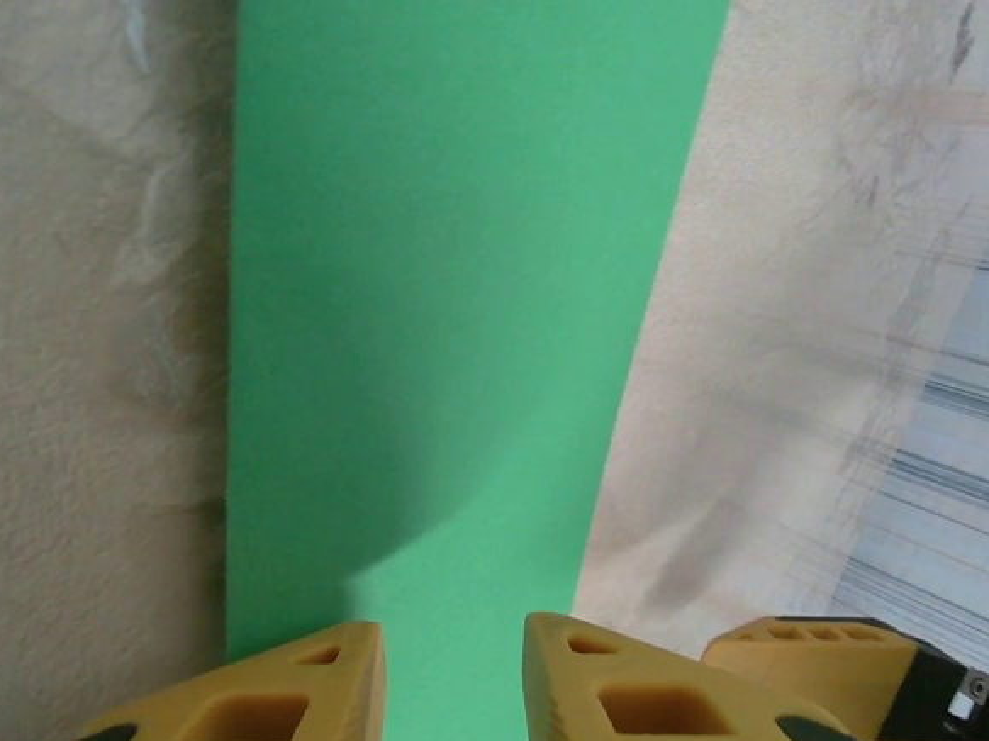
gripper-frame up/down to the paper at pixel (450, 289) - 45 millimetres up.
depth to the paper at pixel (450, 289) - 96 millimetres.
